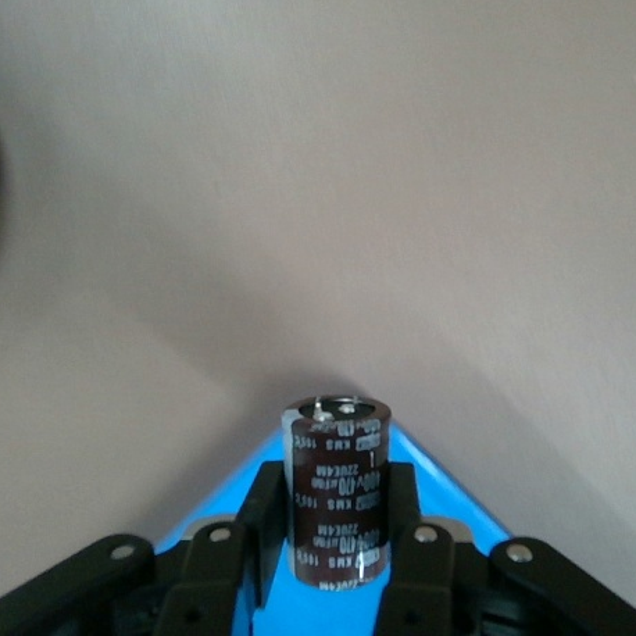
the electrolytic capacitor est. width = 1 inch
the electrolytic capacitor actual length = 2 inches
